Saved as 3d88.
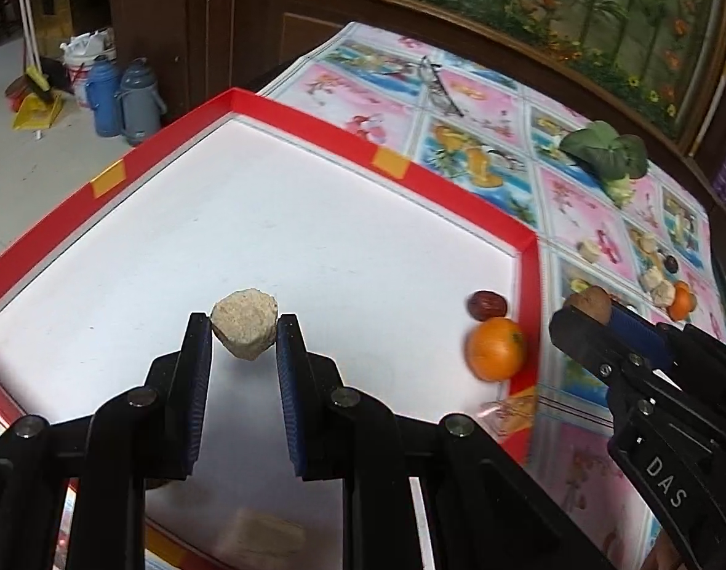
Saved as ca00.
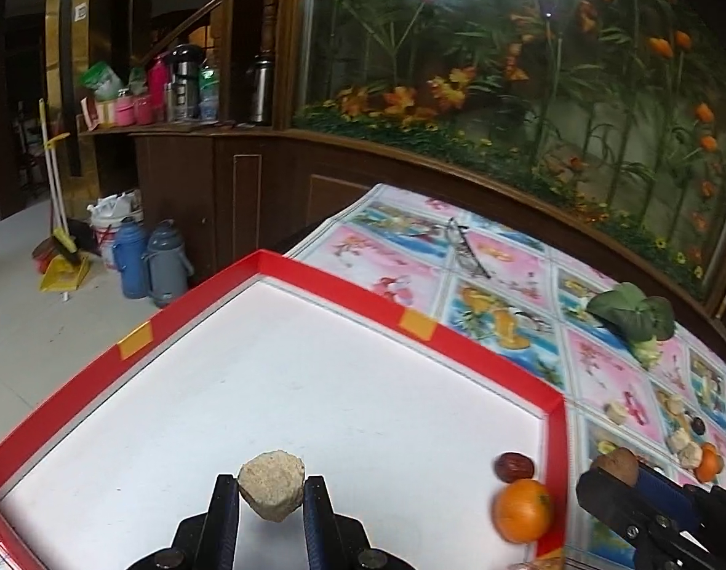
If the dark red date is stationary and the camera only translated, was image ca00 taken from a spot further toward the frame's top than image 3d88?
yes

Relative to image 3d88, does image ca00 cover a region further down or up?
up

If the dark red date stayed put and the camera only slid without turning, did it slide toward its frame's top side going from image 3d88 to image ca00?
yes

